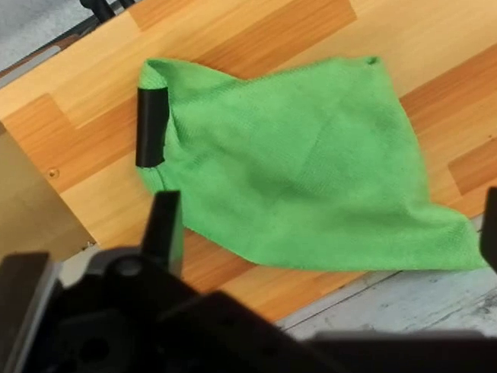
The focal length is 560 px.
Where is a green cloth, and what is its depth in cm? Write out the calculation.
Position in the image: (294, 170)
Edge pixels: (136, 167), (424, 163)
Size in the image = √((424 - 136)² + (167 - 163)²) = 288 px
True size ≈ 17.2 cm
Distance from the camera = focal length · true size / size in the image = 560 · 17.2 / 288 = 33.4 cm
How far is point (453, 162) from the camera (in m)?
0.36
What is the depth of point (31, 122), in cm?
35.5
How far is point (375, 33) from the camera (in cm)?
33.0
